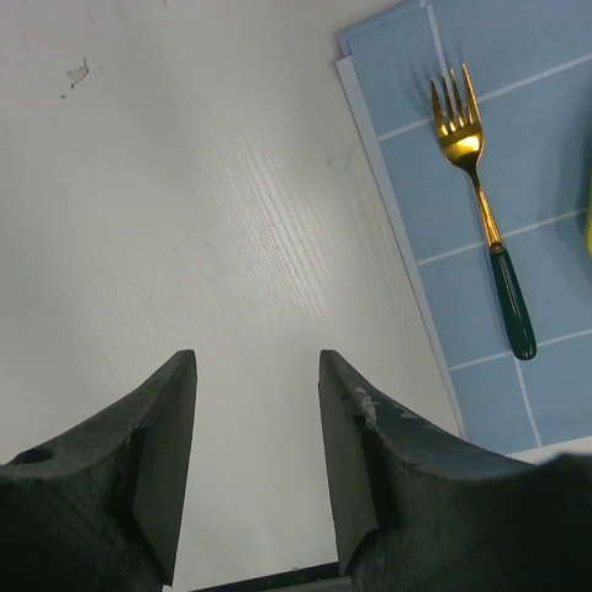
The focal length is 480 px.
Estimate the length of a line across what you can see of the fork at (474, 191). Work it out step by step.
Real size ~ 18.2 cm
Edge pixels: (446, 76), (514, 354)
Size in pixels = sqrt((514 - 446)**2 + (354 - 76)**2) = 286 px
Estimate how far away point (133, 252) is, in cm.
32.9
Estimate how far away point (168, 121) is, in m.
0.29
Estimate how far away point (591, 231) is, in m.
0.27
